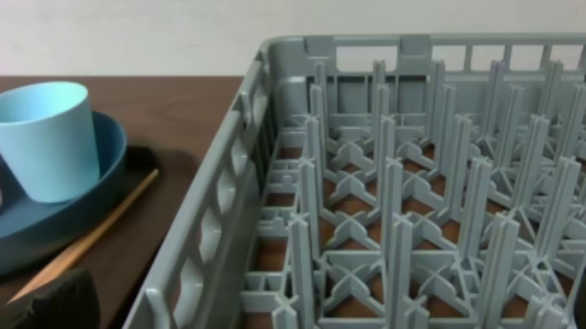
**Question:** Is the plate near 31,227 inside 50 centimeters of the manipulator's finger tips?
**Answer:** yes

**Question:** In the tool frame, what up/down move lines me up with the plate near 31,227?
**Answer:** 10.9 centimeters down

